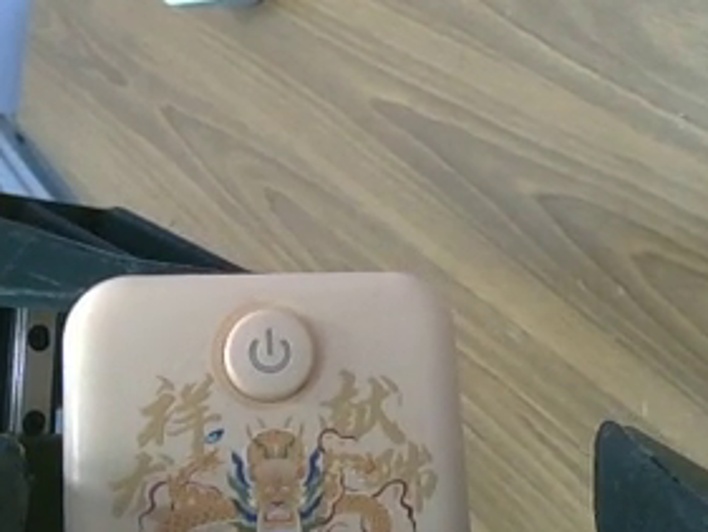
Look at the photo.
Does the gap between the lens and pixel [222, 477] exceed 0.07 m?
Yes
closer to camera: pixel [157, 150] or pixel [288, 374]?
Pixel [288, 374]
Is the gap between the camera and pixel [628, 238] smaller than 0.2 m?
No
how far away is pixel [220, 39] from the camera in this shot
0.510 m
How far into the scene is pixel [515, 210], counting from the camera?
0.348 m
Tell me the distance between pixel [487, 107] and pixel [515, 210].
0.039 m
